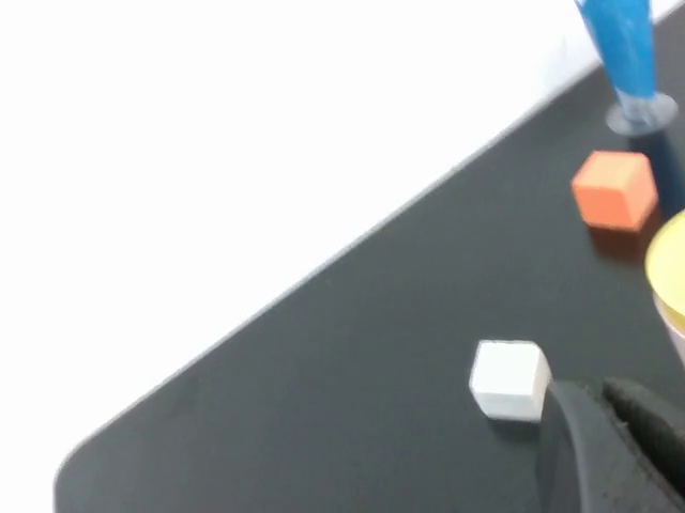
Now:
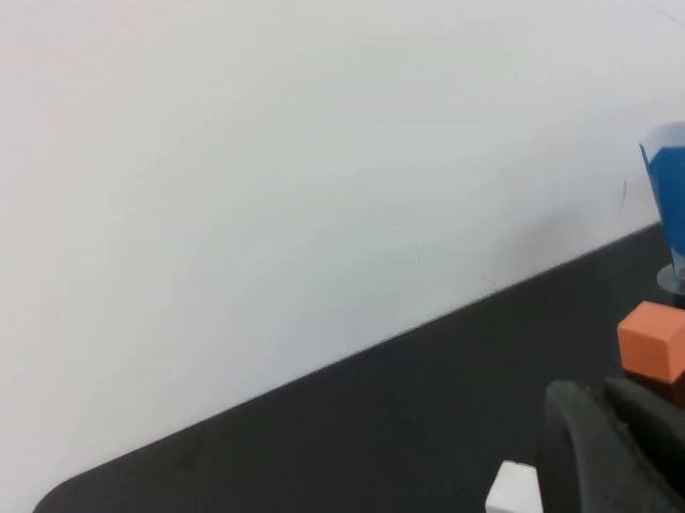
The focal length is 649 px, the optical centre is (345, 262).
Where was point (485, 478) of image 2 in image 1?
[470, 357]
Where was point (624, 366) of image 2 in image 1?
[586, 220]
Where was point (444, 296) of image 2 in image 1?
[403, 185]
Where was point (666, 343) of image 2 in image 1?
[622, 191]
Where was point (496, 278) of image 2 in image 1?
[450, 155]
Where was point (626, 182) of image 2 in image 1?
[564, 25]
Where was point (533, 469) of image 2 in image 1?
[512, 343]
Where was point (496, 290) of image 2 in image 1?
[453, 167]
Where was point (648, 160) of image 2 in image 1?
[578, 3]
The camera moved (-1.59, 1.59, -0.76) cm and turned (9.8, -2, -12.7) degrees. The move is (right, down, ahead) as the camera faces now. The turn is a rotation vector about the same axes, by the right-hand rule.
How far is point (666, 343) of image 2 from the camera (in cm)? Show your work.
Match in image 1: (622, 191)
Lens distortion: small
With the camera's turn undone = (622, 191) rotated by (-9.8, 2, 12.7) degrees = (647, 368)
Shift in y = 368 - 343 = 25 px
Pixels from centre = 368 - 262 = 106 px
Depth = (focal length · move down - pixels from centre · move ahead) / shift = (649 · 1.59 - 106 · (-0.76)) / 25 = (1031.91 - (-80.56)) / 25 = 1112.47 / 25 = 44.5 cm
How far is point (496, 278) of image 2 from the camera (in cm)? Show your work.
Match in image 1: (450, 155)
Lens distortion: small
With the camera's turn undone = (450, 155) rotated by (-9.8, 2, 12.7) degrees = (481, 294)
Shift in y = 294 - 278 = 16 px
Pixels from centre = 294 - 262 = 32 px
Depth = (focal length · move down - pixels from centre · move ahead) / shift = (649 · 1.59 - 32 · (-0.76)) / 16 = (1031.91 - (-24.32)) / 16 = 1056.23 / 16 = 66.0 cm
